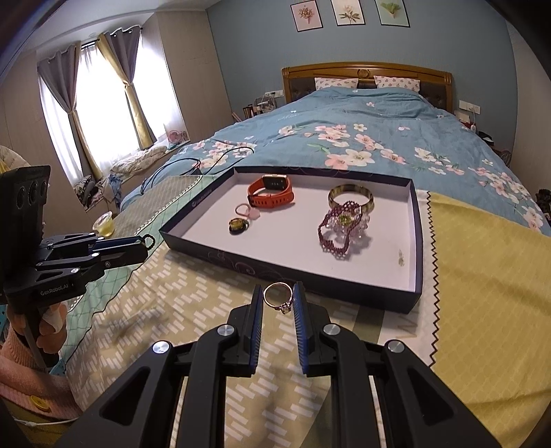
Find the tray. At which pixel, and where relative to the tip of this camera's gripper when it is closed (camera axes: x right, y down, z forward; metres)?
[293, 276], offset (0.013, -0.005, 0.045)

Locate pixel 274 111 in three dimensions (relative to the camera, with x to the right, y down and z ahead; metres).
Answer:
(-0.016, -1.019, 1.479)

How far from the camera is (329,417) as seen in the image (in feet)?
0.333

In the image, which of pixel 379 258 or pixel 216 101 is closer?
pixel 379 258

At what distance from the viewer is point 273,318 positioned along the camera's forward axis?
0.561ft

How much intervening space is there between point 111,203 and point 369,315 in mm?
2221

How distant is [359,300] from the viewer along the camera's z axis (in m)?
0.158

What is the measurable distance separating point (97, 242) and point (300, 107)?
163.8cm

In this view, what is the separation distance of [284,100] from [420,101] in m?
1.553

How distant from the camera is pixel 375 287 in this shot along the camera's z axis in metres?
0.140

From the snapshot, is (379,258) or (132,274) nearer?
(379,258)

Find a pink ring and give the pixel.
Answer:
[245,210]

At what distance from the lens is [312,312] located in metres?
0.095

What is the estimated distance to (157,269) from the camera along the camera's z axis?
243 mm

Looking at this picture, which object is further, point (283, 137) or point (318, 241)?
point (283, 137)

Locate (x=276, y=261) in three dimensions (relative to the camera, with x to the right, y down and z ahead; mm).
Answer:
(-1, 24, 219)

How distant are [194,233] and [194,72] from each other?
273.5 centimetres

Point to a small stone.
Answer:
(278,297)

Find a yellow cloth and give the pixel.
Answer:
(482,276)

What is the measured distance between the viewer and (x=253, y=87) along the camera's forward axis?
2195 millimetres

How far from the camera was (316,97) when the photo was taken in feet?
5.078
